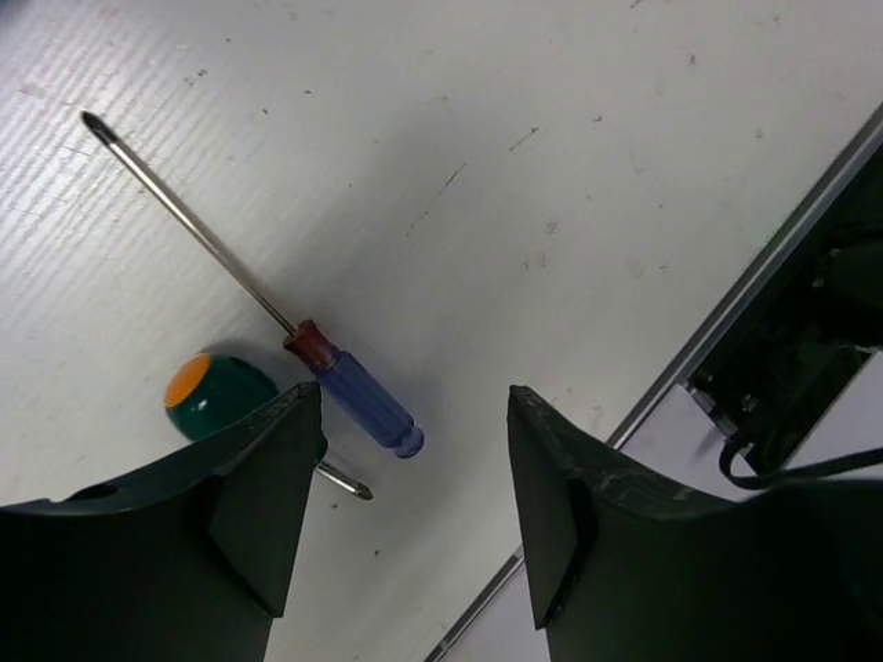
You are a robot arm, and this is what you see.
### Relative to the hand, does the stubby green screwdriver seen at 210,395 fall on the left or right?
Left, judging by the image.

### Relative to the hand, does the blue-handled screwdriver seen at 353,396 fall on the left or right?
Left, judging by the image.

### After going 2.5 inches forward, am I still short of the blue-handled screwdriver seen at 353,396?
No.

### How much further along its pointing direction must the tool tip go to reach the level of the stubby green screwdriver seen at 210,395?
The stubby green screwdriver seen at 210,395: 1.7 centimeters.

